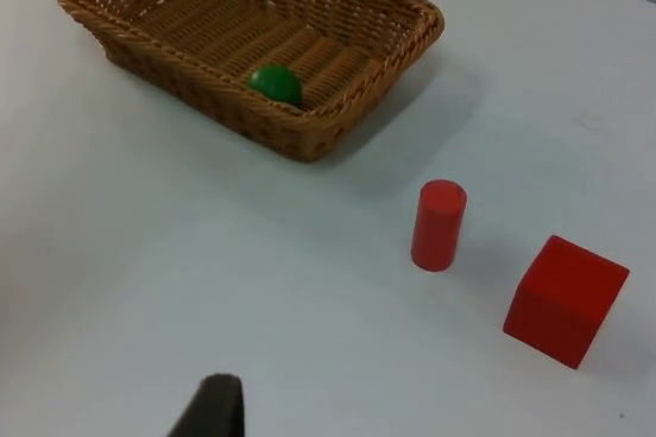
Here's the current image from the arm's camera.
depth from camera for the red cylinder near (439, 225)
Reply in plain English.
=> The red cylinder near (439, 225) sits about 45.1 centimeters away.
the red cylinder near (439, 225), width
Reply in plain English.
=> I'd put it at 2.7 centimeters.
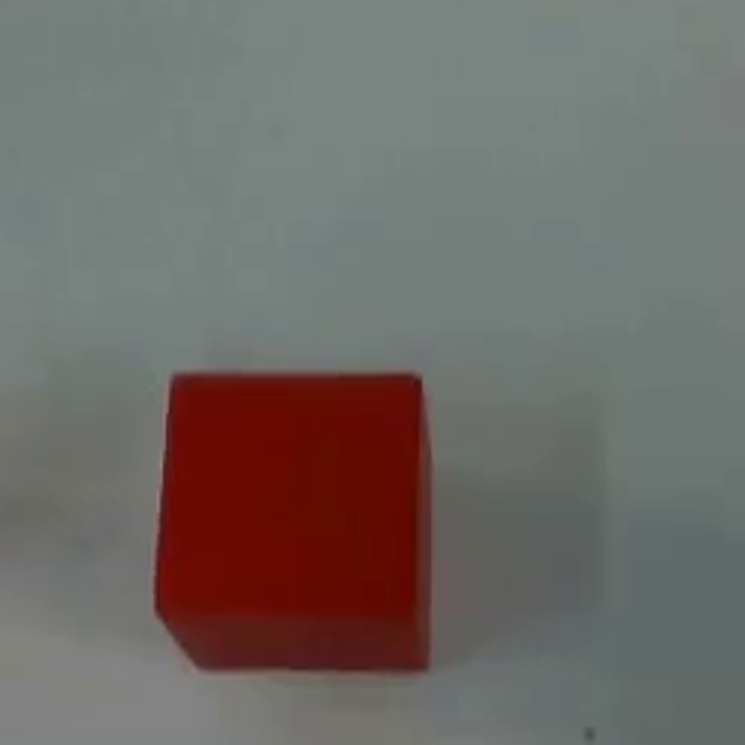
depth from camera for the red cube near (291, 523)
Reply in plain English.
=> The red cube near (291, 523) sits about 32.6 centimeters away.
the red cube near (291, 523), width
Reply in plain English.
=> I'd put it at 4.9 centimeters.
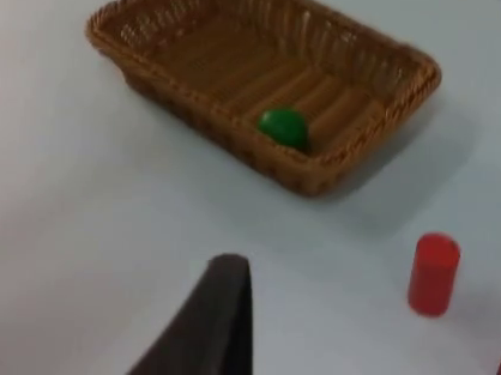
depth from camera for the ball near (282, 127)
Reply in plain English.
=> The ball near (282, 127) sits about 58.3 centimeters away.
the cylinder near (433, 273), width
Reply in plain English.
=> I'd put it at 2.9 centimeters.
